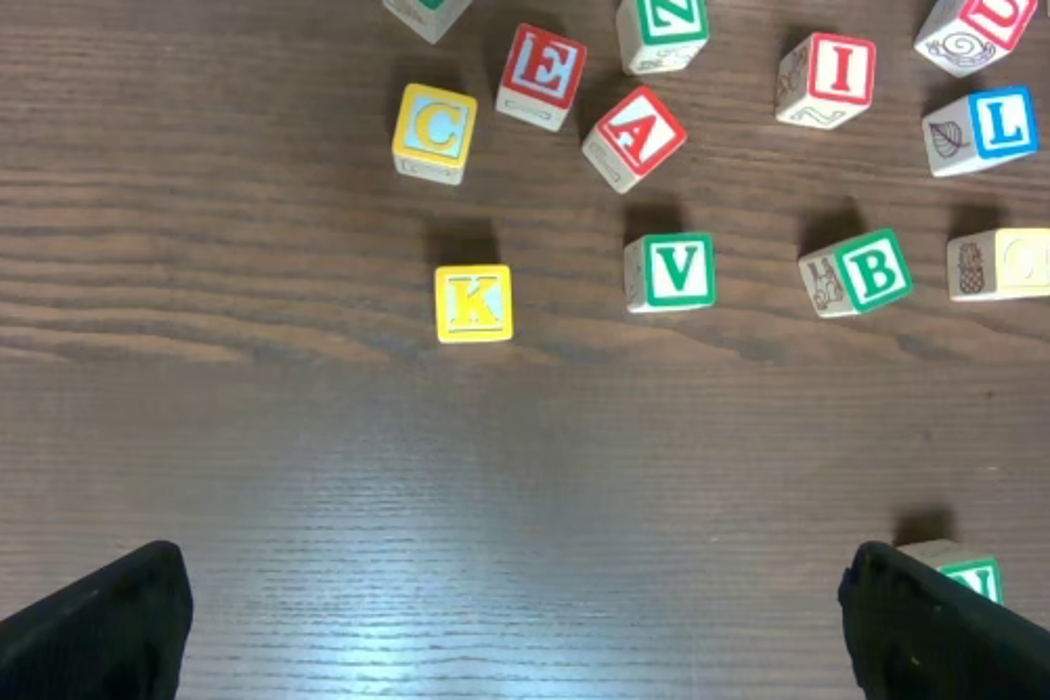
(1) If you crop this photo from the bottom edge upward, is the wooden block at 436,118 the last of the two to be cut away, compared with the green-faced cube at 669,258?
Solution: Yes.
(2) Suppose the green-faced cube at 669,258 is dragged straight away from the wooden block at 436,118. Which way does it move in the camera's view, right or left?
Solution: Right.
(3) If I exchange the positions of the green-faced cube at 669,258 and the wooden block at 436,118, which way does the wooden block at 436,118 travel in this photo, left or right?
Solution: Right.
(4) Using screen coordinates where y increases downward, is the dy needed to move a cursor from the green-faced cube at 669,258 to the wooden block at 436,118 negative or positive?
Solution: Negative.
